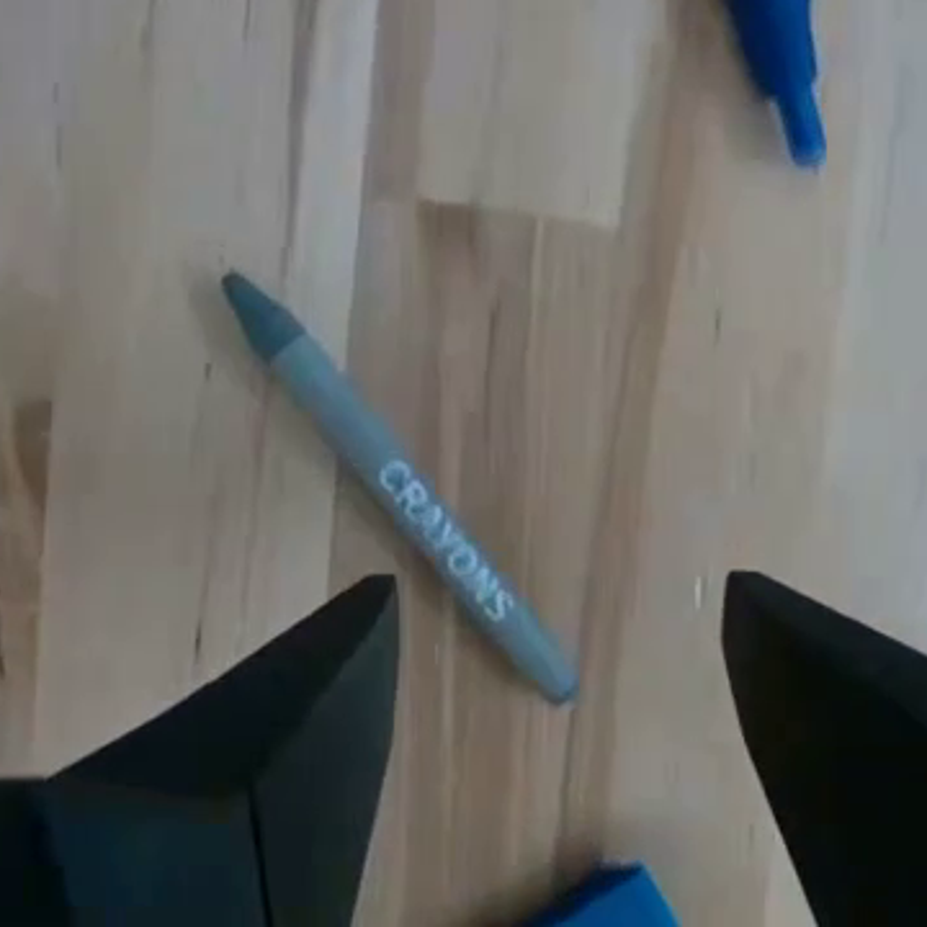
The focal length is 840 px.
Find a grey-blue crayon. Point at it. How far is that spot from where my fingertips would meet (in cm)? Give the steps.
Where the fingertips would meet: pixel (574, 606), depth: about 10.9 cm
Grey-blue crayon: pixel (359, 436), depth: about 13.4 cm
Ahead = object depth - fingertip depth = 13.4 - 10.9 = 2.5 cm
Right of the fingertips: about -3.2 cm
Down from the fingertips: about -2.3 cm
Distance = sqrt(ahead^2 + right^2 + down^2) = sqrt(2.5^2 + (-3.2)^2 + (-2.3)^2) = 4.7 cm
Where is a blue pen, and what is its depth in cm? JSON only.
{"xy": [789, 81], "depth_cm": 14.1}
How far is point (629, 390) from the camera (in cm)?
14.4
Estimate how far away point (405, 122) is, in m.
0.133
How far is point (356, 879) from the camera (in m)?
0.086
